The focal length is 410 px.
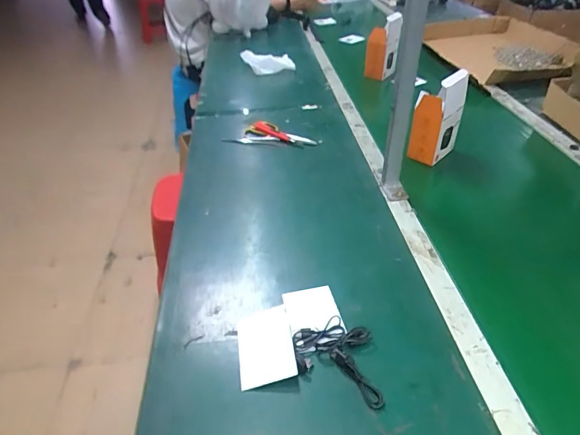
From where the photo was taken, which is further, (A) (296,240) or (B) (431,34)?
(B) (431,34)

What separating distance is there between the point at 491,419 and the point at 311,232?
36.3 cm

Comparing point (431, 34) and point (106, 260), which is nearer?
point (431, 34)

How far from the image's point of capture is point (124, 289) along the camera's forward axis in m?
1.54

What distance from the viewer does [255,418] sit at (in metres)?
0.45

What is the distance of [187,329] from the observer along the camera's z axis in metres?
0.54

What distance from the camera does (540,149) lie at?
0.92 m

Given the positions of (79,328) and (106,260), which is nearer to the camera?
(79,328)

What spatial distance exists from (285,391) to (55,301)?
1.36m

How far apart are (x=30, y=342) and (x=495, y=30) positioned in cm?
196.2

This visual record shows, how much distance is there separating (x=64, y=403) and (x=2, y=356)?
0.34m

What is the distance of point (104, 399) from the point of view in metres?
1.19

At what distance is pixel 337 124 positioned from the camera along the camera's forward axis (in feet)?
3.10

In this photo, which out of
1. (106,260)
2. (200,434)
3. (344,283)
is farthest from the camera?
(106,260)

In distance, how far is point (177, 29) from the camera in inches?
71.17

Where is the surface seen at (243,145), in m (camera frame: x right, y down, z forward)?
(-0.104, -0.161, 0.910)

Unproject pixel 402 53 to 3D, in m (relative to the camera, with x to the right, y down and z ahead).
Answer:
(0.184, -0.269, 0.667)

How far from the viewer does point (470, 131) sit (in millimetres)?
1065

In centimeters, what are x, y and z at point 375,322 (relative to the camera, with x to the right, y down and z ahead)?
(11.4, 14.0, 54.1)

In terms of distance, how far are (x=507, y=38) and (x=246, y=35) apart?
93.3 centimetres

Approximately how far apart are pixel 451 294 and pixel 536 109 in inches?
28.17

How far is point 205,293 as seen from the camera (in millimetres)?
588

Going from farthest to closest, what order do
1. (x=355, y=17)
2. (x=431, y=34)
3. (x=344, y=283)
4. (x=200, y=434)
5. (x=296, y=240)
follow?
(x=355, y=17) > (x=431, y=34) > (x=296, y=240) > (x=344, y=283) > (x=200, y=434)
